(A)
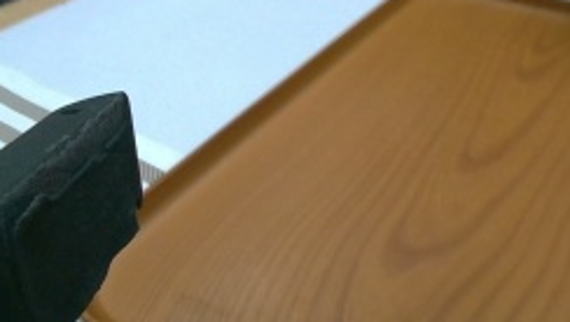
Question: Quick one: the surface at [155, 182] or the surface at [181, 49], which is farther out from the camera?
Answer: surface at [181, 49]

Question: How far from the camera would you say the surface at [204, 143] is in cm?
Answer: 27.7

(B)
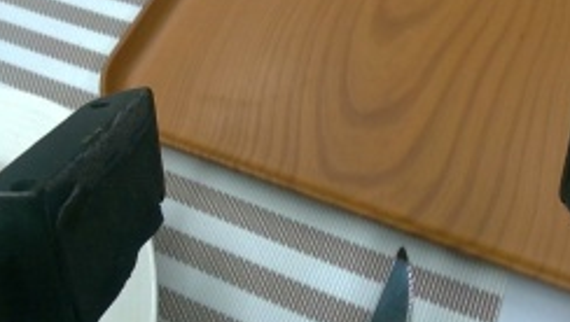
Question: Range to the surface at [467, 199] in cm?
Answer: 20.2

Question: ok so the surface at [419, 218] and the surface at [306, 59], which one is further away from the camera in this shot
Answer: surface at [306, 59]

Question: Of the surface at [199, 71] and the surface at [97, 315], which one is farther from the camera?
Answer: surface at [199, 71]

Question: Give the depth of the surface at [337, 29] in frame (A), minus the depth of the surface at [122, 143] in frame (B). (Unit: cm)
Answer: 31.0

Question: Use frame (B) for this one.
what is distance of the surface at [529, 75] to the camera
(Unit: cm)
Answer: 22.1

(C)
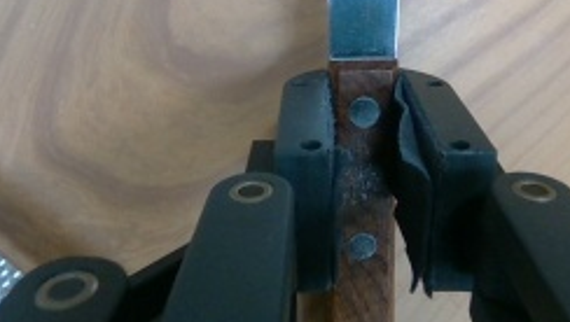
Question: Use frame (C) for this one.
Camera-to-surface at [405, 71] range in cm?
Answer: 10.5

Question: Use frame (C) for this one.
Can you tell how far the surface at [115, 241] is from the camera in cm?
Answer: 11.0

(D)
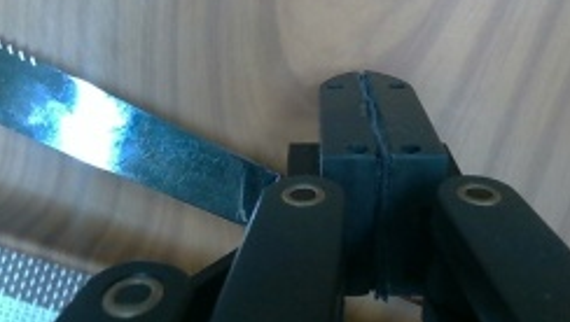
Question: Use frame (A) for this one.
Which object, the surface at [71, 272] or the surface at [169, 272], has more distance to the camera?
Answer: surface at [169, 272]

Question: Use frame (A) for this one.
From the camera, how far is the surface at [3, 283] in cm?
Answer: 6.4

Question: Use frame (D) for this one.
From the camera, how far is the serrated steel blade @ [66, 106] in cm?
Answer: 10.9

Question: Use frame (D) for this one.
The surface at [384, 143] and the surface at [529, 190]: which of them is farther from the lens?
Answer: surface at [529, 190]

